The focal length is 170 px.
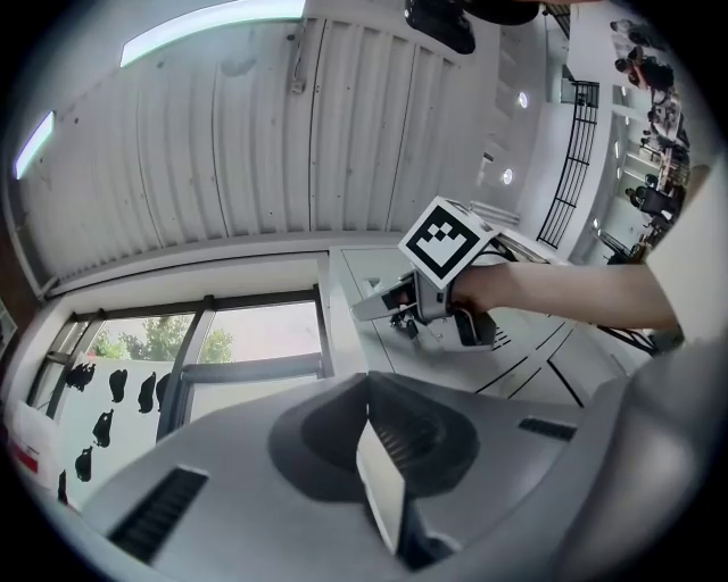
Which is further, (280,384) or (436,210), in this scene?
(280,384)

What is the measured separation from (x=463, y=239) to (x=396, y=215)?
1613 millimetres

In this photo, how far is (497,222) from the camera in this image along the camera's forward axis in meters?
4.575

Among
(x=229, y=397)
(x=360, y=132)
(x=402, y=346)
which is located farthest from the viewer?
(x=360, y=132)

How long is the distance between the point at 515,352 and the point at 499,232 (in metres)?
6.625

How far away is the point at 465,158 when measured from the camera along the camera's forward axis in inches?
46.80

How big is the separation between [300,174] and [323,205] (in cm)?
30.6

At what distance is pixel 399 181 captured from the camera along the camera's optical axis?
1.364 m

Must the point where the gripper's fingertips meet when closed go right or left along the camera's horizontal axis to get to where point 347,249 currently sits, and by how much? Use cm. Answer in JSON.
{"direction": "left", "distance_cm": 5.5}

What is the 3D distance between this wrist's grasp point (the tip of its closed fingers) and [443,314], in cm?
9.3

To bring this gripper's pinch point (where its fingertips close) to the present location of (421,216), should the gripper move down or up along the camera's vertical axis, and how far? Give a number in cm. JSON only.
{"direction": "up", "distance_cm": 12.5}

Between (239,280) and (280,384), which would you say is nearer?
(280,384)

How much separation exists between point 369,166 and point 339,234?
0.626m

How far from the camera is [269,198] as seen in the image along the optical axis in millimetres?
1147

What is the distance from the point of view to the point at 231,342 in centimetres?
97.6

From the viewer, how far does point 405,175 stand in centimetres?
134.1

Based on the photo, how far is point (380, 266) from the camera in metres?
0.410

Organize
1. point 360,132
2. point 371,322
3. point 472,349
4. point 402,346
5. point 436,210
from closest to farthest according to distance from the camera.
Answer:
point 436,210, point 472,349, point 402,346, point 371,322, point 360,132

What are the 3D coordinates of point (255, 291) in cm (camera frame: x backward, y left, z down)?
(-128.4, 90.3, 0.8)

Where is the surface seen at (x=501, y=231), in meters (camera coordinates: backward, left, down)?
(-4.767, -4.652, -2.024)

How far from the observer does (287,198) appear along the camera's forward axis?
119.7 cm

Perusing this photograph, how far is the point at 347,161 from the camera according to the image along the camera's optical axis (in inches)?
45.61

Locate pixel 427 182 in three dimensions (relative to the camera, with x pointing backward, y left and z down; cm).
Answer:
(-142.8, -59.9, -103.6)

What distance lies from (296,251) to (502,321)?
1.358 m

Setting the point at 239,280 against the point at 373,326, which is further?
the point at 239,280

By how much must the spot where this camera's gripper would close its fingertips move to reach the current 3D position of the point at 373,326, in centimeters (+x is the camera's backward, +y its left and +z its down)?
(-14.5, -0.6, 0.1)

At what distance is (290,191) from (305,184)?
0.418 feet
